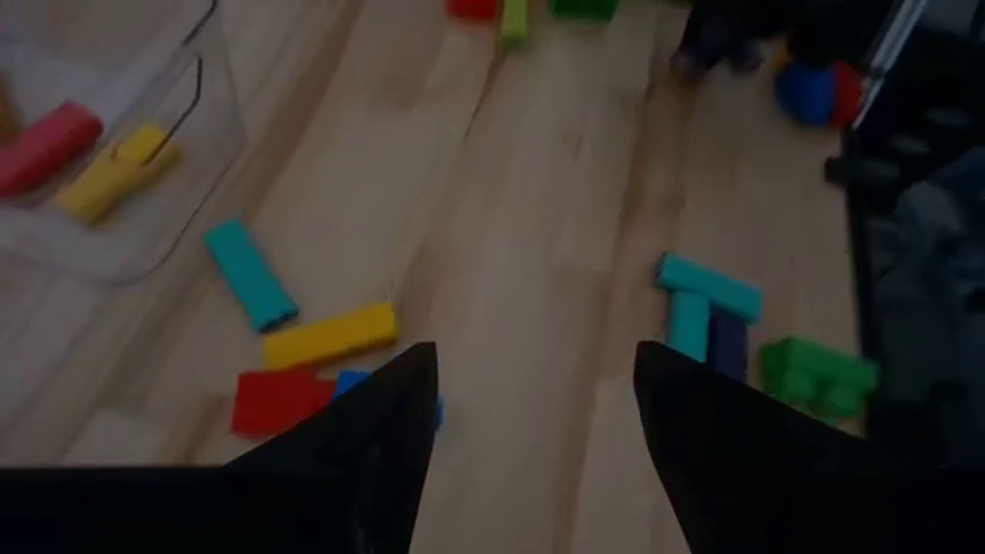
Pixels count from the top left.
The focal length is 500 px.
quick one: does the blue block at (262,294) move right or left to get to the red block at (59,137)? Left
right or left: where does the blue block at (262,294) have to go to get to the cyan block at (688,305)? Right
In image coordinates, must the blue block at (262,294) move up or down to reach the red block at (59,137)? Up
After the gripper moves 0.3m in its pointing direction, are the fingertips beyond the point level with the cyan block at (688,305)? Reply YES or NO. YES
